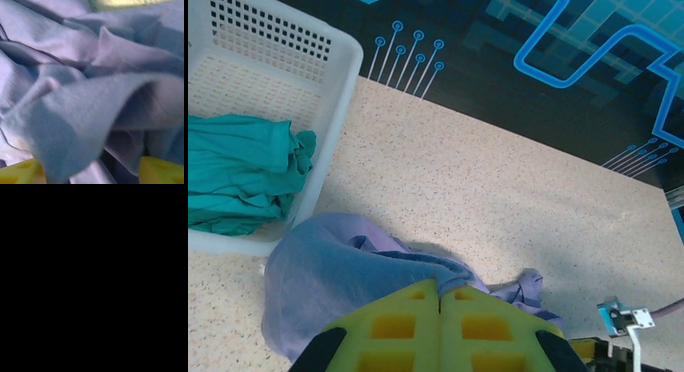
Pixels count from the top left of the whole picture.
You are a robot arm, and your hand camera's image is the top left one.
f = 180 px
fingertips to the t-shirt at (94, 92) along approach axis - 1.1 cm.
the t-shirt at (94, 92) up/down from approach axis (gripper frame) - 3.7 cm up.
